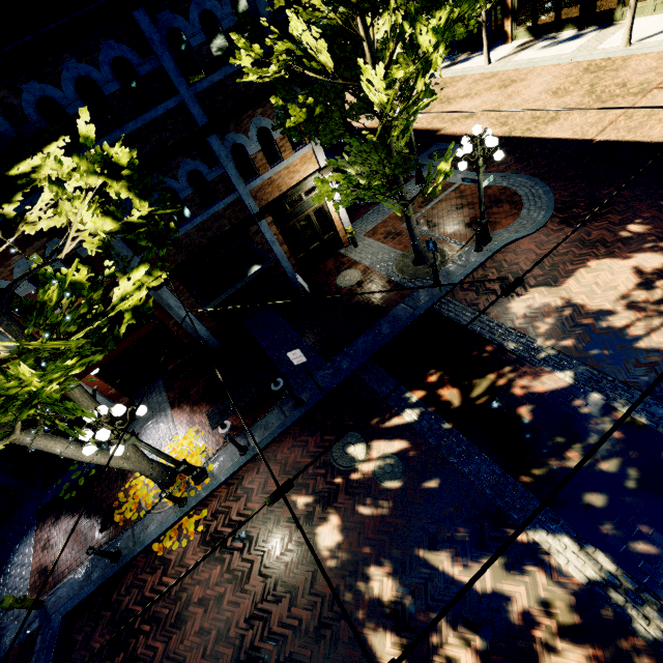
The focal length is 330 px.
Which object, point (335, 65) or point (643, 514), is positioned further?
point (335, 65)

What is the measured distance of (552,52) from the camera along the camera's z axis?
19797 millimetres

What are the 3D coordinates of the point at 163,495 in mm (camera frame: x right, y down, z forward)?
(-4185, 4082, 8242)

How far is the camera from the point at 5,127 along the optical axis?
7414mm

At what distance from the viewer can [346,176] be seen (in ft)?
26.9

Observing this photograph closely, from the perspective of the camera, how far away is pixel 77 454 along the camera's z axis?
24.5 ft

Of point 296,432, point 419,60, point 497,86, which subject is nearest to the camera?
point 419,60

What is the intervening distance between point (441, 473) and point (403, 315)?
480 cm

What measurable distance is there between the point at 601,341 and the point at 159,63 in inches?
501

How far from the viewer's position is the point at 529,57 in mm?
20609

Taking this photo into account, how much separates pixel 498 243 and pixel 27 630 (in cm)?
1667

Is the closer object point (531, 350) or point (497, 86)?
point (531, 350)

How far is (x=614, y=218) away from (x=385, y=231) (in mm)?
7396

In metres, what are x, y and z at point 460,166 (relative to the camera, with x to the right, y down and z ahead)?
(3.50, -4.48, 8.99)

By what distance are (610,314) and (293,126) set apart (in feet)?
28.8

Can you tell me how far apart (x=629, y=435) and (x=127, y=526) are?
1203 centimetres

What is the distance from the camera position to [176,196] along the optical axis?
33.3 feet

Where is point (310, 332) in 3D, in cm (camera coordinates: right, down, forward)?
(-74, 2, 1148)

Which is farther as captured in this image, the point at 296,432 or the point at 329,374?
the point at 329,374

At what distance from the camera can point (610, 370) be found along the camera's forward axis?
23.6ft

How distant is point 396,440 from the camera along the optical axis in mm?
7957

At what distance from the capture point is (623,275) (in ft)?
28.2

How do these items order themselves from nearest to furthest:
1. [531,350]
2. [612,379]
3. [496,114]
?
[612,379] < [531,350] < [496,114]
